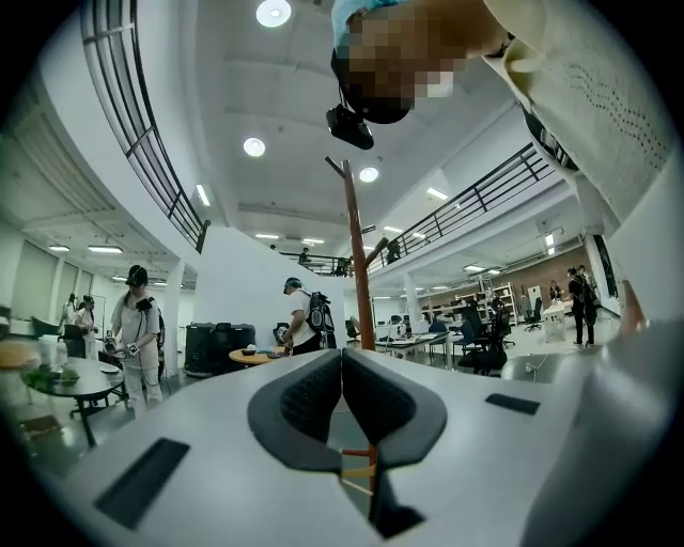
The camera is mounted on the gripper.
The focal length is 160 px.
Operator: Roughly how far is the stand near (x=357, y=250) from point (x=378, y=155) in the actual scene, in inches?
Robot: About 225.2 in, straight-line.
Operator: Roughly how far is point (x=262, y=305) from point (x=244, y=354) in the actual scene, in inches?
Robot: About 97.0 in, straight-line.
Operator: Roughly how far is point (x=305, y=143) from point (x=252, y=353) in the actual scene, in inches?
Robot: About 218.2 in, straight-line.
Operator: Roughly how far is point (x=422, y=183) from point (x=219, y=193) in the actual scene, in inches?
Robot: About 307.4 in, straight-line.
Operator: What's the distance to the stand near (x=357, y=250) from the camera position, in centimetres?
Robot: 44.5 cm, roughly.
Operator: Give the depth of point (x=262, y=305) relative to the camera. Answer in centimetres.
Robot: That's 413.6 cm.
